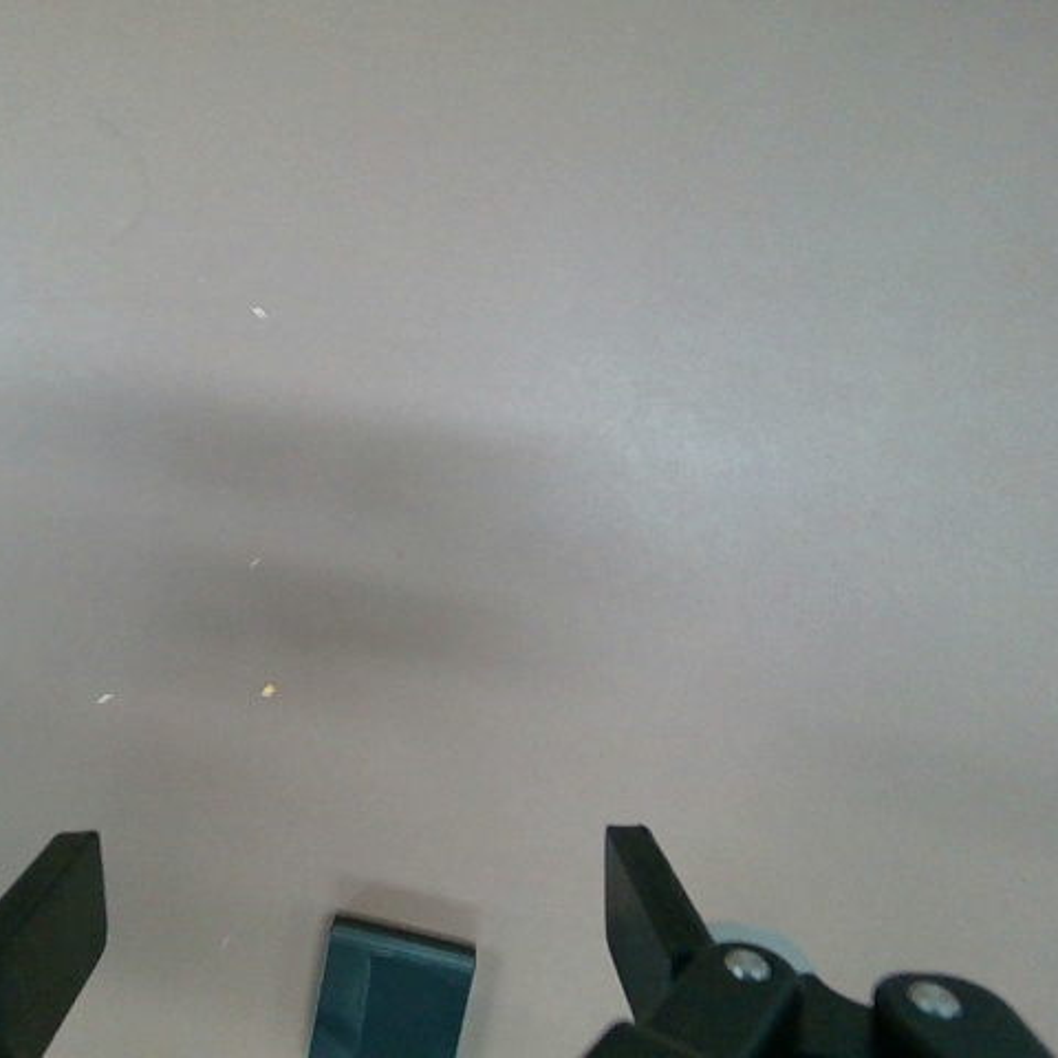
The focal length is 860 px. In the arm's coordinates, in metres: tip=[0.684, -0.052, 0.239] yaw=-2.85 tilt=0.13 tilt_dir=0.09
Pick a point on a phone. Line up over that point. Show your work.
Phone: at (400, 988)
Where the gripper would land: (447, 615)
Error right in the picture ≈ -0.024 m
Error up in the picture ≈ -0.182 m
Picture right, in the arm's axes = (cos(yaw), sin(yaw)) = (cos(-2.85), sin(-2.85)) = (-0.958, -0.287)
Picture up, in the arm's axes = (-sin(yaw), cos(yaw)) = (0.287, -0.958)
Move = error right · picture right + error up · picture up = -0.024 · (-0.958, -0.287) + (-0.182) · (0.287, -0.958) = (-0.029, 0.181) m
Target = tip + move = (0.684, -0.052) + (-0.029, 0.181) = (0.655, 0.129) m
Distance to move = √((-0.029)² + 0.181²) = 0.183 m
Lined up before the move (within 0.02 m)? 0.183 ≥ 0.02, so no
